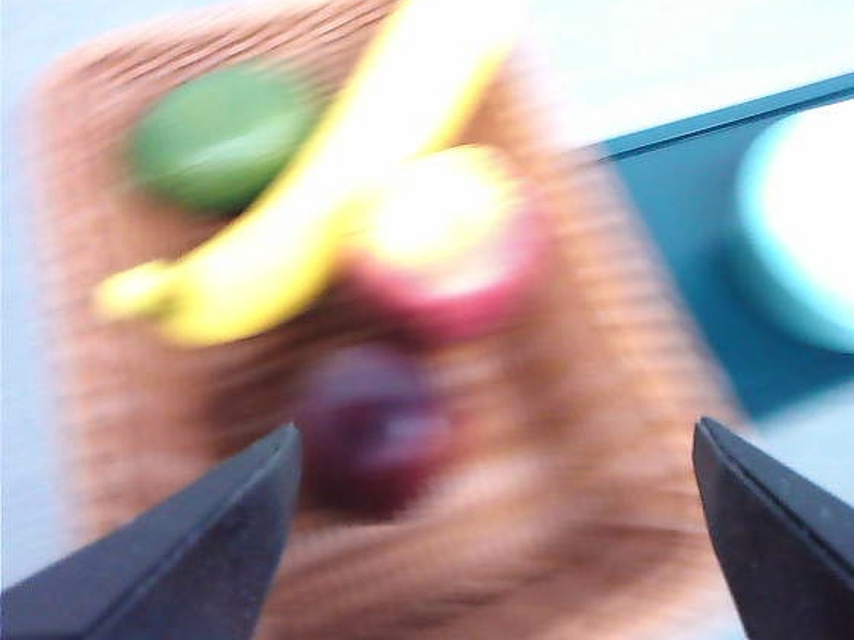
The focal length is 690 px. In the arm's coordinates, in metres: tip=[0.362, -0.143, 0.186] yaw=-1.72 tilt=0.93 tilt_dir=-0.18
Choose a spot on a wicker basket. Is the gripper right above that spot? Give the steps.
Wicker basket: at (560, 532)
Spot straight below the gripper: (485, 588)
Error right in the image: about 0.029 m
Error up in the image: about 0.021 m
Image right, in the arm's axes = (cos(yaw), sin(yaw)) = (cos(-1.72), sin(-1.72)) = (-0.149, -0.989)
Image up, in the arm's axes = (-sin(yaw), cos(yaw)) = (0.989, -0.149)
Move = error right * image right + error up * image up = 0.029 * (-0.149, -0.989) + 0.021 * (0.989, -0.149) = (0.016, -0.032) m
Goal = tip + move = (0.362, -0.143) + (0.016, -0.032) = (0.378, -0.175) m
Distance to move = sqrt(0.016^2 + (-0.032)^2) = 0.036 m
Lined up (within 0.02 m)? 0.036 >= 0.02, so no
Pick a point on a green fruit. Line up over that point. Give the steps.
Green fruit: at (215, 140)
Spot straight below the gripper: (485, 588)
Error right in the image: about -0.108 m
Error up in the image: about 0.153 m
Image right, in the arm's axes = (cos(yaw), sin(yaw)) = (cos(-1.72), sin(-1.72)) = (-0.149, -0.989)
Image up, in the arm's axes = (-sin(yaw), cos(yaw)) = (0.989, -0.149)
Move = error right * image right + error up * image up = -0.108 * (-0.149, -0.989) + 0.153 * (0.989, -0.149) = (0.167, 0.084) m
Goal = tip + move = (0.362, -0.143) + (0.167, 0.084) = (0.529, -0.059) m
Distance to move = sqrt(0.167^2 + 0.084^2) = 0.187 m
Already lined up (within 0.02 m)? 0.187 >= 0.02, so no
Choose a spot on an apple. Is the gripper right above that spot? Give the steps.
Apple: at (449, 244)
Spot straight below the gripper: (485, 588)
Error right in the image: about -0.015 m
Error up in the image: about 0.100 m
Image right, in the arm's axes = (cos(yaw), sin(yaw)) = (cos(-1.72), sin(-1.72)) = (-0.149, -0.989)
Image up, in the arm's axes = (-sin(yaw), cos(yaw)) = (0.989, -0.149)
Move = error right * image right + error up * image up = -0.015 * (-0.149, -0.989) + 0.100 * (0.989, -0.149) = (0.101, 0.000) m
Goal = tip + move = (0.362, -0.143) + (0.101, 0.000) = (0.463, -0.143) m
Distance to move = sqrt(0.101^2 + 0.000^2) = 0.101 m
Lined up (within 0.02 m)? 0.101 >= 0.02, so no
